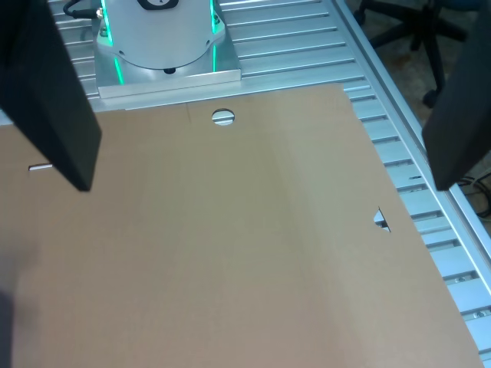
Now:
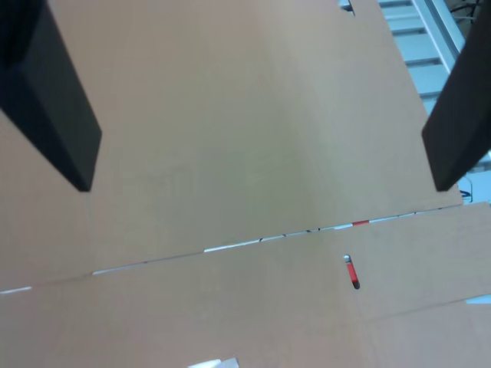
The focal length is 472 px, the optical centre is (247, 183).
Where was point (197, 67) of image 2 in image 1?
[250, 294]
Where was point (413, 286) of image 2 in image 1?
out of view
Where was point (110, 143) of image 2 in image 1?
out of view
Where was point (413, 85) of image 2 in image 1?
[454, 303]
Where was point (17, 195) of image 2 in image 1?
out of view
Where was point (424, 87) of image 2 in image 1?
[465, 304]
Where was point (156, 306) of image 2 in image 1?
out of view
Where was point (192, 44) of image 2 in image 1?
[245, 270]
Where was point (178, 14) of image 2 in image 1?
[231, 240]
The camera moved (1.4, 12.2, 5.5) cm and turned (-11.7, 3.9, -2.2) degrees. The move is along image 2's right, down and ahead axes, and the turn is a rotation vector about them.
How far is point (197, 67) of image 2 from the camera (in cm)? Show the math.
Match in image 1: (250, 294)
Lens distortion: small
With the camera's turn undone = (250, 294) rotated by (11.7, -3.9, 2.2) degrees = (216, 195)
Disparity in y = 195 - 67 = 128 px
Pixels from centre = 195 - 183 = 12 px
Depth = (focal length × move down - pixels from centre × move ahead) / disparity = (472 × 12.2 - 12 × 5.5) / 128 = (5758.4 - 66) / 128 = 5692.4 / 128 = 44.5 cm
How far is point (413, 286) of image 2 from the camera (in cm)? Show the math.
Match in image 1: out of view, so can't triangulate
Estimated depth ≈ 37.4 cm
